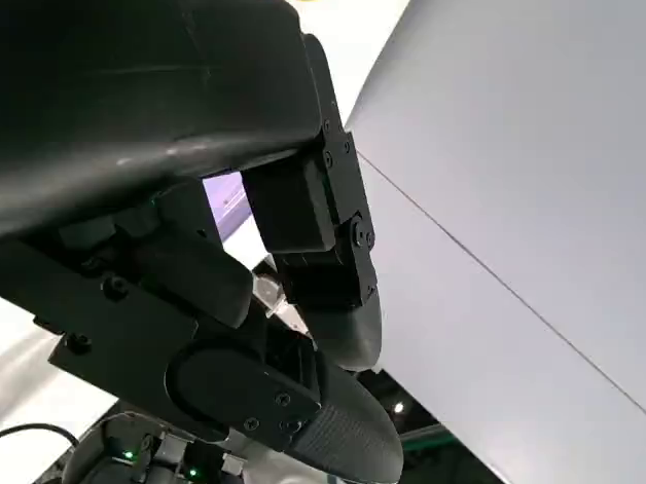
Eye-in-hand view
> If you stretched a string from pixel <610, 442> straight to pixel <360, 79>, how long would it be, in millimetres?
604 mm
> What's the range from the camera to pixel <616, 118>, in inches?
15.2 in
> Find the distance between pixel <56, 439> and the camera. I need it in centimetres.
47.6 cm
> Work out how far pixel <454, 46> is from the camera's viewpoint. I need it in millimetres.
435 mm
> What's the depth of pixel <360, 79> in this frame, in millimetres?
495 mm
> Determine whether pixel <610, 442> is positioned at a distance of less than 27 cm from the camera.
nope
